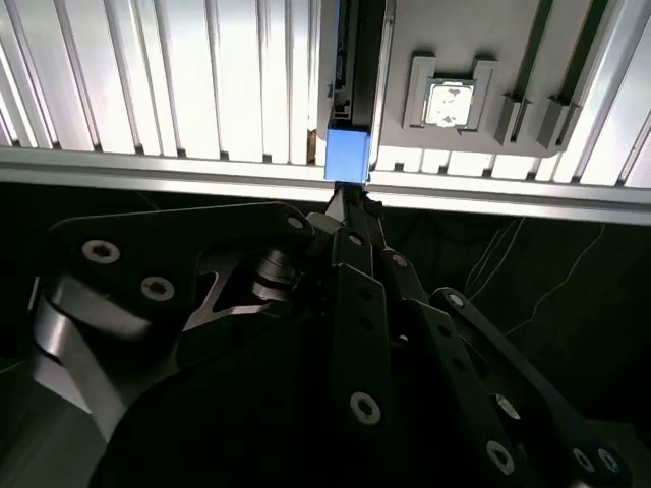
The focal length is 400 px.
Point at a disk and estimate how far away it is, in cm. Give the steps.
Position in the image: (347, 154)
Endpoints: (325, 153), (369, 156)
Size in pixels = √((369 − 325)² + (156 − 153)²) = 44 px
Actual size ≈ 2.1 cm
Depth = focal length × actual size ÷ size in pixels = 400 × 2.1 ÷ 44 = 19.1 cm
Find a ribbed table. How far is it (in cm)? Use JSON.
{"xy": [152, 80], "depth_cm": 33.5}
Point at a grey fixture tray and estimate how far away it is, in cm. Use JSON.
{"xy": [449, 31], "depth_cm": 29.4}
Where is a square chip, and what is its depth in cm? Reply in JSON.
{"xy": [449, 105], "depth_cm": 31.2}
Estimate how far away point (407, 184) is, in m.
0.375
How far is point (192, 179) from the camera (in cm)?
38.1
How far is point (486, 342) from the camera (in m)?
0.109
